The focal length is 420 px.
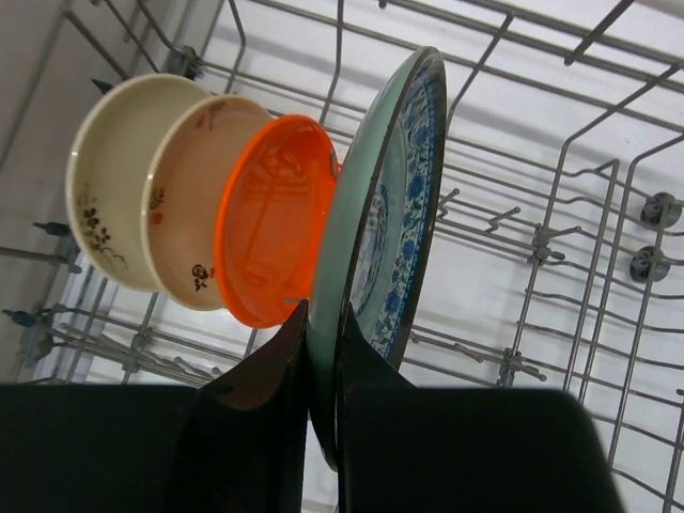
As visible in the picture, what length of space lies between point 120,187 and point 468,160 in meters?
0.301

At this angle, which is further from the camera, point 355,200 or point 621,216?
point 621,216

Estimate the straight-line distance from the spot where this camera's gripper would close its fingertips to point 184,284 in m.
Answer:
0.166

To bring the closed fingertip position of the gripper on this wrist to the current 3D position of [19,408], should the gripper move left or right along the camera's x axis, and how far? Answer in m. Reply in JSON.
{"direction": "left", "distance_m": 0.020}

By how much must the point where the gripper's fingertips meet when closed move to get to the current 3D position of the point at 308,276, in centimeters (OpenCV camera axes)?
(-2.1, -0.4, 19.0)

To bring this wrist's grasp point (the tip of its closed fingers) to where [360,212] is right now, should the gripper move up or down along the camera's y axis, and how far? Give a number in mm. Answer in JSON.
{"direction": "up", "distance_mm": 28}

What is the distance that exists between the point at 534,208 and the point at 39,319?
42.6 centimetres

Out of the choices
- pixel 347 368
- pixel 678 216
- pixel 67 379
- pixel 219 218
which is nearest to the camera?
pixel 347 368

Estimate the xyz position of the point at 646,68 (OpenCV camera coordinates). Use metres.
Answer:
(0.316, -0.199, 0.432)

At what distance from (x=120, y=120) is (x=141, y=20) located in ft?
0.400

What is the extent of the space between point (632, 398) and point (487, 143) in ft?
0.924

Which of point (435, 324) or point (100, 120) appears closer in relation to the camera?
point (100, 120)

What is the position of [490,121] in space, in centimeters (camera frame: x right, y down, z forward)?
(14.5, -13.6, 41.0)

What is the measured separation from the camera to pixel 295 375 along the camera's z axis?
0.274 feet

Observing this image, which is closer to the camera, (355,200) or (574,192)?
(355,200)

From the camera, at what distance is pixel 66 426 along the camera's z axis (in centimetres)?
3.2

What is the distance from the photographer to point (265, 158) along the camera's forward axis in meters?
0.265

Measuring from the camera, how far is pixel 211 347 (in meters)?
0.363

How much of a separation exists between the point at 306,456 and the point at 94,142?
9.06 inches

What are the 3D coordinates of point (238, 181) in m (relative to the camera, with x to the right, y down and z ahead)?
(-0.058, -0.045, 0.237)

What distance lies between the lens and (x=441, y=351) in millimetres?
384

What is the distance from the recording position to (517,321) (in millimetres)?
392

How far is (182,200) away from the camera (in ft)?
0.881

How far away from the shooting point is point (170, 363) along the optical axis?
35.6 centimetres

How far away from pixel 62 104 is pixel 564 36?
0.456 metres

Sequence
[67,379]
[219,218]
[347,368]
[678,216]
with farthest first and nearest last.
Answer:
[678,216], [67,379], [219,218], [347,368]

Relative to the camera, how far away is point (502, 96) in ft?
1.357
